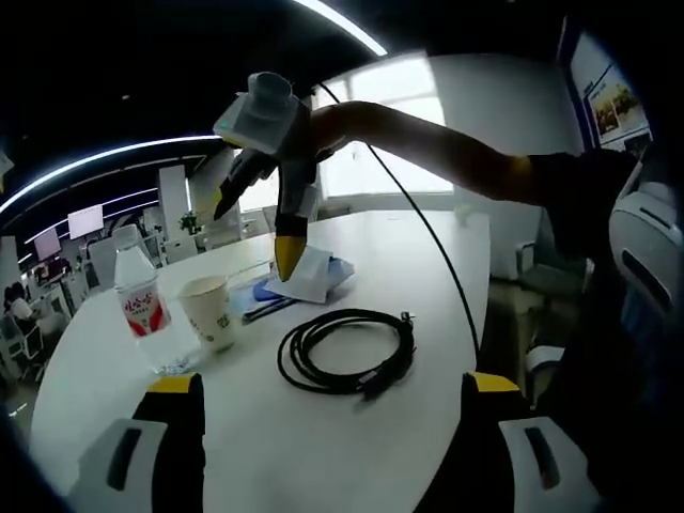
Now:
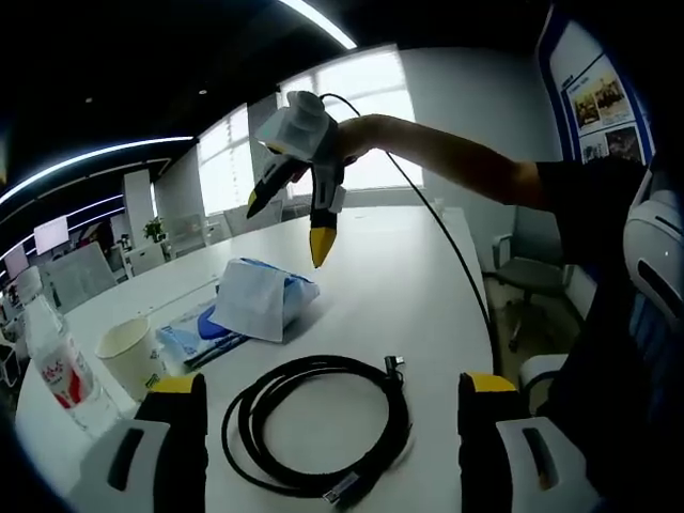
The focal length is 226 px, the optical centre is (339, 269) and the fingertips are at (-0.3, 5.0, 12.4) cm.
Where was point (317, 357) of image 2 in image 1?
[350, 310]
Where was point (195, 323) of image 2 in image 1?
[250, 290]
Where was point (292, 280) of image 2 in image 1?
[335, 258]
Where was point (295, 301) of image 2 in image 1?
[337, 274]
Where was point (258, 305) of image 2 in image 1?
[307, 275]
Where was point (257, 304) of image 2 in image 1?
[306, 275]
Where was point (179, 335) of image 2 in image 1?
[237, 298]
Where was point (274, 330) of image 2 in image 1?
[318, 295]
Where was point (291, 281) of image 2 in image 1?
[334, 259]
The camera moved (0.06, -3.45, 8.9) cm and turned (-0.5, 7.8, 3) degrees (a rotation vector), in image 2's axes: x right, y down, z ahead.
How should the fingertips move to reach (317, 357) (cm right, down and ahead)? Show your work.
Same point in image 1: (350, 310)
Lens distortion: too large to triangulate
Estimated depth ≈ 20.6 cm
Right of the camera ≈ -2.0 cm
Down from the camera ≈ 8.5 cm
From the fingertips = (right, down, depth) − fingertips = (-2.0, 8.5, 20.6) − (-0.3, 5.0, 12.4) = (-1.7, 3.5, 8.2) cm
If I closed now, would that point be between the fingertips? no
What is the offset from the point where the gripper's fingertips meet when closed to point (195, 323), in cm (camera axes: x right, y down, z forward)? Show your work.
Same point in image 1: (250, 290)
Lens distortion: too large to triangulate
Estimated depth ≈ 28.2 cm
Right of the camera ≈ -21.6 cm
Down from the camera ≈ 8.0 cm
From the fingertips = (right, down, depth) − fingertips = (-21.6, 8.0, 28.2) − (-0.3, 5.0, 12.4) = (-21.3, 3.0, 15.8) cm
If I closed now, would that point be between the fingertips? no
